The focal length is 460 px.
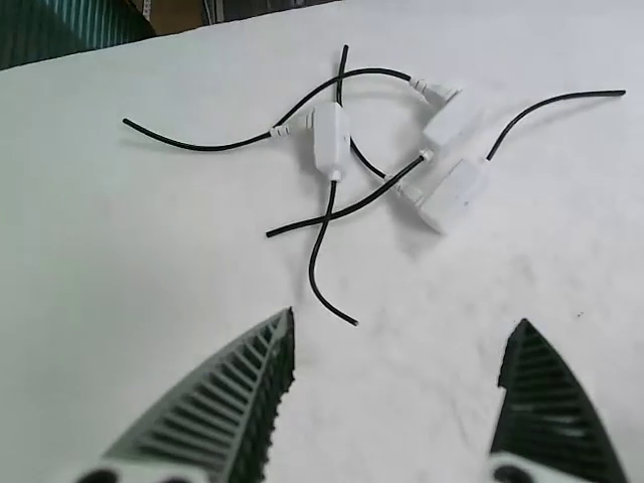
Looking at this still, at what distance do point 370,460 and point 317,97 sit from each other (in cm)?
25.5

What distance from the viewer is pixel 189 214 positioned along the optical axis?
33.4 cm

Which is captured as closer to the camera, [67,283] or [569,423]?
[569,423]

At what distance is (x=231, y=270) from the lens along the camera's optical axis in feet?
1.059

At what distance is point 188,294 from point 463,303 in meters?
0.188

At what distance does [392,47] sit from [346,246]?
0.160 metres

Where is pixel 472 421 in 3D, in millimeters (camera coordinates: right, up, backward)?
(99, -114, -287)

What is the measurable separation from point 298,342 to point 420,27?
0.834ft

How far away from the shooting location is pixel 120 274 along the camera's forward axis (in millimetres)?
331

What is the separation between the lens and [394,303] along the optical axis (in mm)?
306

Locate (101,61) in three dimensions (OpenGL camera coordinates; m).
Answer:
(-0.170, 0.141, -0.367)

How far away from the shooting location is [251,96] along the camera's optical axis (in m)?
0.350

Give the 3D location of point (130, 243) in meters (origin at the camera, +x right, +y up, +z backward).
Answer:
(-0.134, -0.004, -0.335)

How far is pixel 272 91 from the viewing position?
35.0 centimetres

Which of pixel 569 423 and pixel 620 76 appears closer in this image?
pixel 569 423

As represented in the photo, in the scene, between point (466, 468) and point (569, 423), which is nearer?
point (569, 423)

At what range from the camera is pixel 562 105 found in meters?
0.323

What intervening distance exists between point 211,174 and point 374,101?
0.441 ft

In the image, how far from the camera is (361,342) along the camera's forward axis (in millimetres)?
303

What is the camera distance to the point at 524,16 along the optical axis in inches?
13.57

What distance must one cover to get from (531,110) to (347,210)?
148mm
